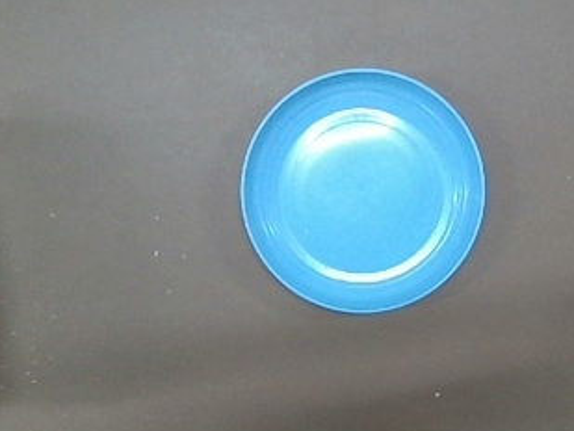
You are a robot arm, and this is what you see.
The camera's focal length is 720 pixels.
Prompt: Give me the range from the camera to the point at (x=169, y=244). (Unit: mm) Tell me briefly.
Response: I'd say 616 millimetres.

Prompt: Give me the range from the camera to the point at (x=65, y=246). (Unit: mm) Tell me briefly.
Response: I'd say 619 millimetres.

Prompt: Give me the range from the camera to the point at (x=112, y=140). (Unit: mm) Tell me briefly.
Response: I'd say 611 millimetres.

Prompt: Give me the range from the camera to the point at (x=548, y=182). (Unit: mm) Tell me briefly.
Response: I'd say 601 millimetres.

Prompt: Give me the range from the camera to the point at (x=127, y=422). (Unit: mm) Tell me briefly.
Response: I'd say 629 millimetres.

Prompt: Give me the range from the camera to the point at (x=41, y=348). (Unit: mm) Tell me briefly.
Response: I'd say 626 millimetres.

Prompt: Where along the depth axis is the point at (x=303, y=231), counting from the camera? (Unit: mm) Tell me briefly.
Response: Estimated at 602 millimetres.

